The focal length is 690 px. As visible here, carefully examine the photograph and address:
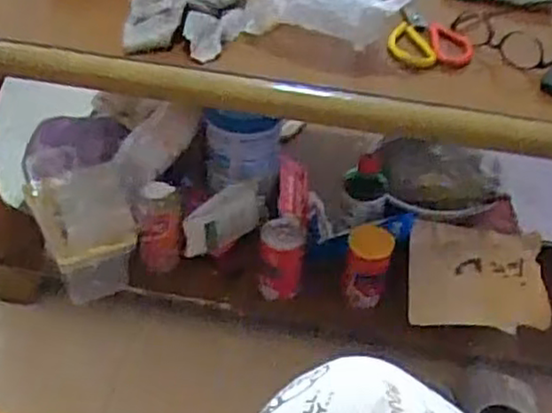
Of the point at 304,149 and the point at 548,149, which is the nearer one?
the point at 548,149

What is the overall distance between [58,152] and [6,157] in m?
0.386

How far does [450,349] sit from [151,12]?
629 mm

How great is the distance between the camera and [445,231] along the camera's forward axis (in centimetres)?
105.1

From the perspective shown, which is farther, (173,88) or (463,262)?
(463,262)

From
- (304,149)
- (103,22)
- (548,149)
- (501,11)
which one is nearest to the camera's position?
(548,149)

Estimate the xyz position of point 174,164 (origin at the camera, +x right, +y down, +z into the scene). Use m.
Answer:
(-0.161, -0.067, 1.115)

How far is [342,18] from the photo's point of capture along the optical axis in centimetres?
76.3

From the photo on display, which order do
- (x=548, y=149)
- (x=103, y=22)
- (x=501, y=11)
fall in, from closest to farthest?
(x=548, y=149), (x=501, y=11), (x=103, y=22)

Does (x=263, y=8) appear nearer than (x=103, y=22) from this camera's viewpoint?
Yes

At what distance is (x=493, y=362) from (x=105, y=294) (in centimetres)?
57.9

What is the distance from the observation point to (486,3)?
0.946 m

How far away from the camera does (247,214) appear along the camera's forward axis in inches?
42.55

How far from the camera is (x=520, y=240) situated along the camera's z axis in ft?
3.484

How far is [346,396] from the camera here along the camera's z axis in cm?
42.1

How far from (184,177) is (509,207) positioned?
529 millimetres

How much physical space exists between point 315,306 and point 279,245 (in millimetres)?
110

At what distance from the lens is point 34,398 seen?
1.221 metres

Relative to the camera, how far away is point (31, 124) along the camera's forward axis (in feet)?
4.419

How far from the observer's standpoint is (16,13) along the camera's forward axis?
1.017 metres

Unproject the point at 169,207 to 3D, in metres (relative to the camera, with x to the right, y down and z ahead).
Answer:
(-0.156, 0.001, 1.030)

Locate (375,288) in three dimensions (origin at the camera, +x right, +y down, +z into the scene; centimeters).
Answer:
(14.5, 12.0, 100.3)

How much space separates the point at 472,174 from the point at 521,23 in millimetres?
302
